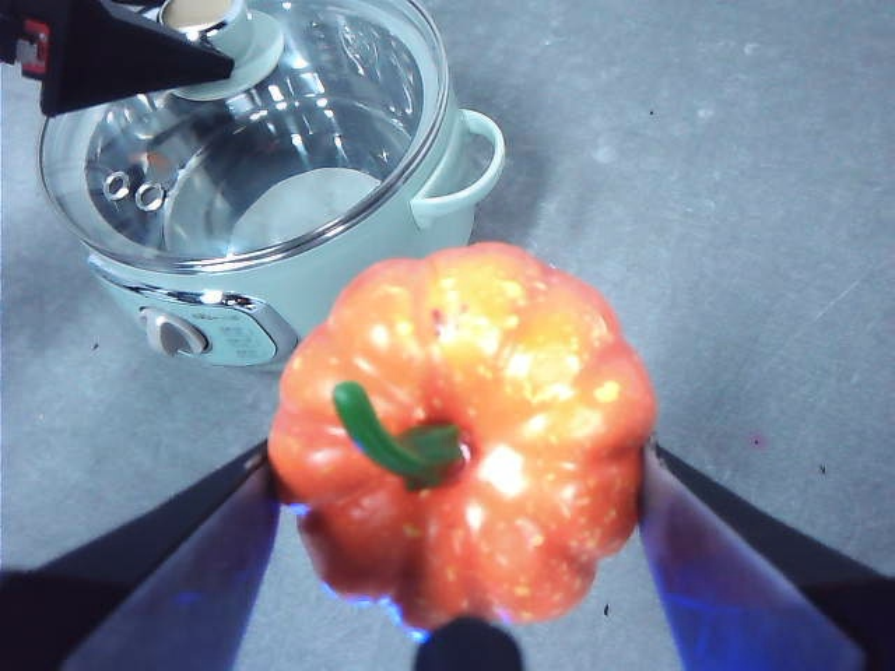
Question: What distance is there between the pumpkin at pixel x=467, y=434 and the grey table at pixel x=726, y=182? Roughly is fine.
Answer: The distance is about 433 mm.

Question: Measured side to side, is the pumpkin larger than 90 mm? Answer yes or no.
Answer: no

Question: how far away is the grey table from the camera in this shot
Roughly is fine.
Answer: I'd estimate 472 mm.

